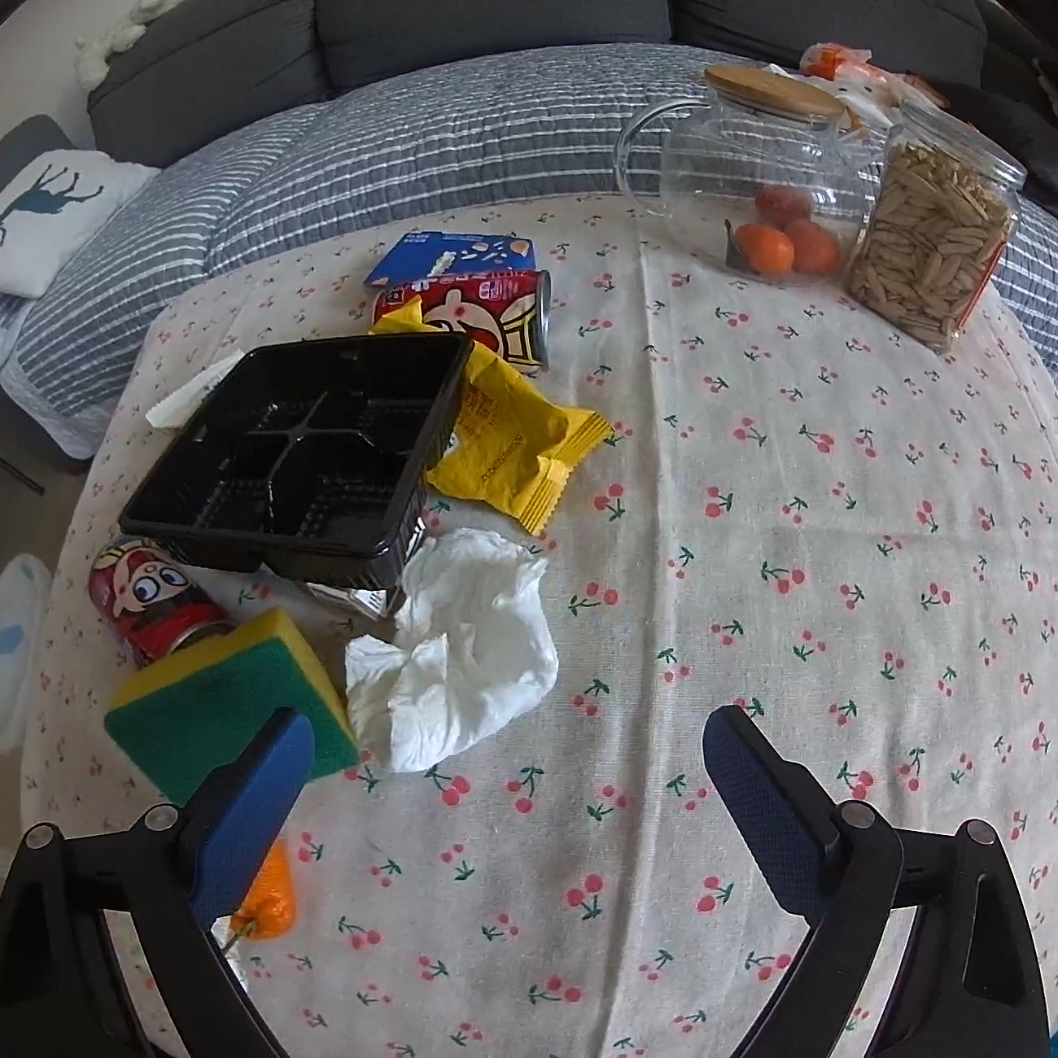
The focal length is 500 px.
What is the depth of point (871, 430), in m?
0.194
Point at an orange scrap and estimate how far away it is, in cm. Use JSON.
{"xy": [272, 894], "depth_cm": 15.0}
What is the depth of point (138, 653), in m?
0.163
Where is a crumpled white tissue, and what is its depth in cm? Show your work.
Pixel: (464, 650)
Opposite edges: (376, 764), (533, 555)
Apparent span = √((533 − 376)² + (764 − 555)²) = 261 px
True span ≈ 9.8 cm
Depth = focal length × true span / apparent span = 500 × 9.8 / 261 = 18.8 cm
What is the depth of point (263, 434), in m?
0.172
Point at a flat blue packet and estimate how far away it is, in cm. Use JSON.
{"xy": [451, 254], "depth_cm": 25.5}
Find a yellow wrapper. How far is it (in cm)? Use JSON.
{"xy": [515, 446], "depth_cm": 19.9}
